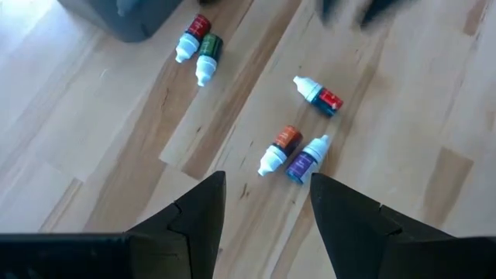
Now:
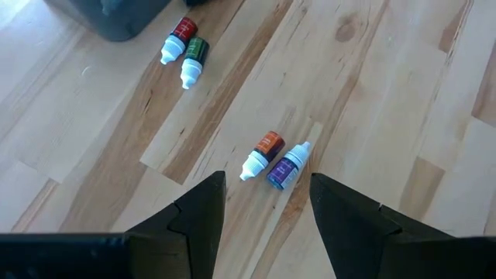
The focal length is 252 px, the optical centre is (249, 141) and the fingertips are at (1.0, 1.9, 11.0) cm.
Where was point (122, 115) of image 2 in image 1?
[140, 114]
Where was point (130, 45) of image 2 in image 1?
[145, 45]
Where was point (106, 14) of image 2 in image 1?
[122, 16]
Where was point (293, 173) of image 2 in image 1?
[312, 167]
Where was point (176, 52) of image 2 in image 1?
[190, 50]
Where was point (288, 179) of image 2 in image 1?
[308, 173]
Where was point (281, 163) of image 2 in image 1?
[300, 157]
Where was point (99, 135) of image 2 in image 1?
[119, 134]
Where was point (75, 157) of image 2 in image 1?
[97, 157]
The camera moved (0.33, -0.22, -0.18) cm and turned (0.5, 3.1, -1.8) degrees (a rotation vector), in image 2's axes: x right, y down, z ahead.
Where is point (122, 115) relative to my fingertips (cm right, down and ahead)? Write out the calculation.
Match in image 1: (140, 114)
Lens distortion: small
With the camera's turn undone = (140, 114) rotated by (-0.5, -3.1, 1.8) degrees = (124, 112)
Disparity in y = 112 - 115 = -3 px, too small to triangulate
Depth by eye ~ 22.6 cm
Right of the camera ~ -11.6 cm
Down from the camera ~ -2.4 cm
Offset = (right, down, depth) - fingertips = (-11.6, -2.4, 22.6) - (1.0, 1.9, 11.0) = (-12.6, -4.3, 11.6) cm
Is that point where the fingertips would close? no
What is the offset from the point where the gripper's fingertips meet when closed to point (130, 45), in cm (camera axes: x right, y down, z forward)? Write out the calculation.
Match in image 1: (145, 45)
Lens distortion: small
With the camera's turn undone = (145, 45) rotated by (-0.5, -3.1, 1.8) degrees = (132, 42)
Disparity in y = 42 - 45 = -3 px, too small to triangulate
Depth by eye ~ 24.2 cm
Right of the camera ~ -11.6 cm
Down from the camera ~ -9.4 cm
Offset = (right, down, depth) - fingertips = (-11.6, -9.4, 24.2) - (1.0, 1.9, 11.0) = (-12.6, -11.3, 13.2) cm
Is that point where the fingertips would close? no
